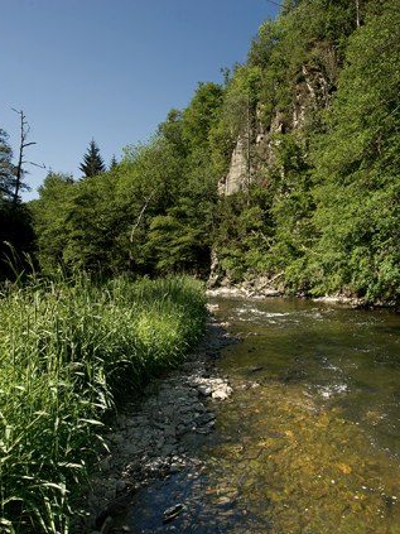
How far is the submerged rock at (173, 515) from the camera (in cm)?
317.6
